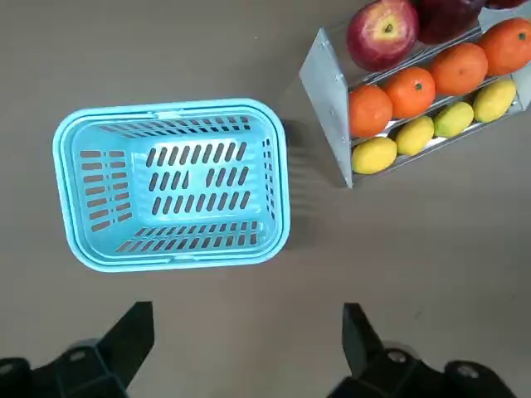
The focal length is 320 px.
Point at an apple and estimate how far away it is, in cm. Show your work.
Location: (382, 32)
Opposite edges: (347, 35), (417, 35)
Span in the image = 417 − 347 = 70 px
Real span ≈ 7.7 cm
Depth = focal length × real span ÷ span in the image = 320 × 7.7 ÷ 70 = 35.2 cm
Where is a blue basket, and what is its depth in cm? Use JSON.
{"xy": [170, 186], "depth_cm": 62.7}
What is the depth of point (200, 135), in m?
0.610
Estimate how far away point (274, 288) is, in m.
0.662
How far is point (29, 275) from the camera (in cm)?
64.9
